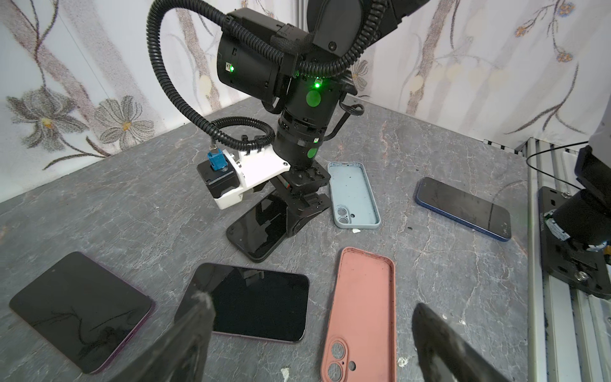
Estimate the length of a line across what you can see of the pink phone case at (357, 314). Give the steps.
Physical span ≈ 7.8 cm
Opposite edges: (330, 314), (395, 314)
Apparent span = 395 - 330 = 65 px
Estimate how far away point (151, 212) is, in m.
0.342
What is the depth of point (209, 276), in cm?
26.6
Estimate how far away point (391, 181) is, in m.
0.418
